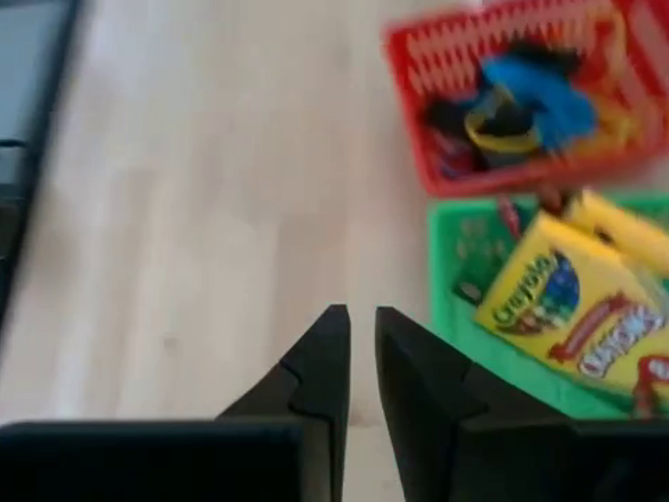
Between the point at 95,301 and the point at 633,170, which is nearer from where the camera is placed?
the point at 633,170

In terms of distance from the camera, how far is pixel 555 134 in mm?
247

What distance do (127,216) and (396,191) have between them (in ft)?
0.61

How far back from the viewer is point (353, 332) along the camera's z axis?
26.5 centimetres

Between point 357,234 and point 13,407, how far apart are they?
246mm

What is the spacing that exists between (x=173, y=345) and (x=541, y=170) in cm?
23.1

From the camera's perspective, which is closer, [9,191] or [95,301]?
[95,301]

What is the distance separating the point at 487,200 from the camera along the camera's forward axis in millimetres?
218

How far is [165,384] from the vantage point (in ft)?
0.89

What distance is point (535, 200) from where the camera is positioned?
0.688 ft

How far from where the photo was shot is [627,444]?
0.04 metres

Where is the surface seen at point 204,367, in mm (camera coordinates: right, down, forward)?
(-79, 70, 271)

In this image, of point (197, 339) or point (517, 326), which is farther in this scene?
point (197, 339)

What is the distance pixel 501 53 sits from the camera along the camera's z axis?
0.874 feet

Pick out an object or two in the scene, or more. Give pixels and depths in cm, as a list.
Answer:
- green basket [452, 265]: 24.1 cm

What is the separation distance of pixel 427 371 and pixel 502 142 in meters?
0.20

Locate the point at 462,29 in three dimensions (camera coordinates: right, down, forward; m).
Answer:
(0.074, -0.129, 0.264)

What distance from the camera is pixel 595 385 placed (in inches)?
8.93
